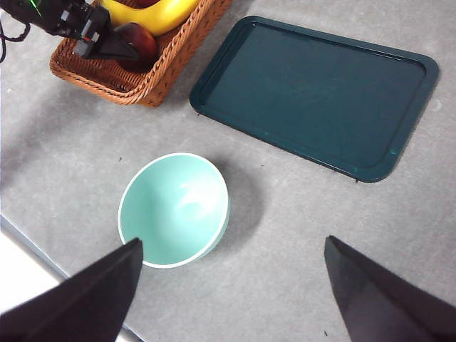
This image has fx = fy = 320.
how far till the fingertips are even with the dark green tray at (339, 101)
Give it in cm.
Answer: It's 27.2 cm.
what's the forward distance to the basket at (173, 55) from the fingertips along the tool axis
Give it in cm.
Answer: Around 32.0 cm forward.
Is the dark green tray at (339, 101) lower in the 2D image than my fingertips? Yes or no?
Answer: No.
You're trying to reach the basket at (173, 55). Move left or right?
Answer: Left, judging by the image.
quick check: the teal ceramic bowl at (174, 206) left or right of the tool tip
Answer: Left, no doubt.
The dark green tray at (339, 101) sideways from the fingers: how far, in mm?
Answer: For the dark green tray at (339, 101): 122 mm right.
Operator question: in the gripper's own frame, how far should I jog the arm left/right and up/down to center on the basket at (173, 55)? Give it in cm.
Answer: The alignment correction needed for the basket at (173, 55) in gripper coordinates is 7.5 cm left and 6.0 cm up.
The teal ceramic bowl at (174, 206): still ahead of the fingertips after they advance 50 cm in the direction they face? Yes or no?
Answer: no
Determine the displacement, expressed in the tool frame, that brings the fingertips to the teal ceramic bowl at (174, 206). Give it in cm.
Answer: The TCP reaches the teal ceramic bowl at (174, 206) after a tool-frame translation of 7.0 cm left, 10.6 cm down and 23.6 cm forward.
